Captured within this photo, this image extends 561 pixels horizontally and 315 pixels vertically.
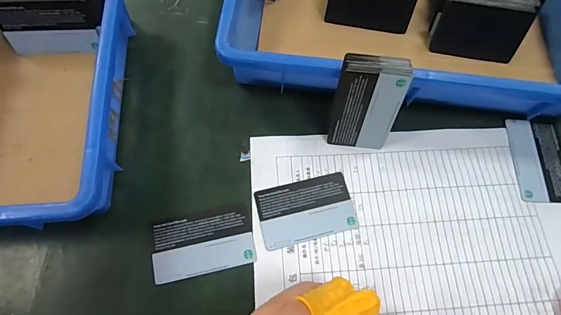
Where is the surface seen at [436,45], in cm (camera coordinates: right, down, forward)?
(16.7, -12.1, 36.3)

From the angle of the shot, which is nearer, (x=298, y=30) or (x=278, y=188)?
(x=278, y=188)

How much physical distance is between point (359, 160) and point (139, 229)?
8.16 inches

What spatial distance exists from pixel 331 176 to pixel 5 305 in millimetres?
286

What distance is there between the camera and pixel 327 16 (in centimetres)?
36.9

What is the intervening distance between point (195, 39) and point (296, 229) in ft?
0.735

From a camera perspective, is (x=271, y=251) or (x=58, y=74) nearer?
(x=271, y=251)

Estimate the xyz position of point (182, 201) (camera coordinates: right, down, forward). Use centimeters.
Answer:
(-8.7, 3.9, 30.2)

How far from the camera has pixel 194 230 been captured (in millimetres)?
294

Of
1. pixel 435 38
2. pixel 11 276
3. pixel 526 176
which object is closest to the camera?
pixel 11 276

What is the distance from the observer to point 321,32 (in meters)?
0.368

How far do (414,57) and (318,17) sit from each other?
0.112 meters

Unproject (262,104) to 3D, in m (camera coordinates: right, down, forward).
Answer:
(-0.018, -0.053, 0.338)

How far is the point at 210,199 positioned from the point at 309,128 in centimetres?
11.6

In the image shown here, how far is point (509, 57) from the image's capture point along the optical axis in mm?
362

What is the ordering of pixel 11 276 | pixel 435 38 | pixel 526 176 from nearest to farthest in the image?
pixel 11 276
pixel 526 176
pixel 435 38

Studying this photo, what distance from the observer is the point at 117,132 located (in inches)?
12.16

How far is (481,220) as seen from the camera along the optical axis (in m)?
0.310

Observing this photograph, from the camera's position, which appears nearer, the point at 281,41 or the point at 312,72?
the point at 312,72

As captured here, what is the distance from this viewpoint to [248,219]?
0.985 ft

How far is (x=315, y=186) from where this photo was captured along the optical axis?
313 millimetres

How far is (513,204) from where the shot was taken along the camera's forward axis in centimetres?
31.6

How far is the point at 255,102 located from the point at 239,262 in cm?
15.2
